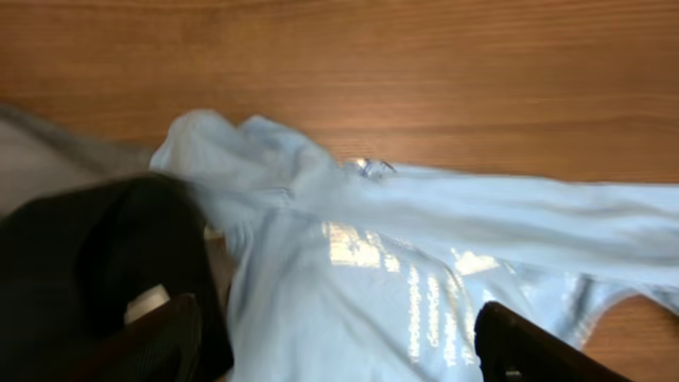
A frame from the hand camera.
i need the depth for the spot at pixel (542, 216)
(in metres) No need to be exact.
The spot at pixel (542, 216) sits about 0.38 metres away.
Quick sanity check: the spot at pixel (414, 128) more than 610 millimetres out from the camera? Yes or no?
no
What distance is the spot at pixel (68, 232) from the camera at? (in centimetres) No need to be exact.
Somewhere near 19 centimetres.
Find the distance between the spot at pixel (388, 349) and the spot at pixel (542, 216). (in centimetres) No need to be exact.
About 22 centimetres apart.
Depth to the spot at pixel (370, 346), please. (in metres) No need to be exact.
I'd say 0.35 metres.
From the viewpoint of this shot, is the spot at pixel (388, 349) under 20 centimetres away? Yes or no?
no
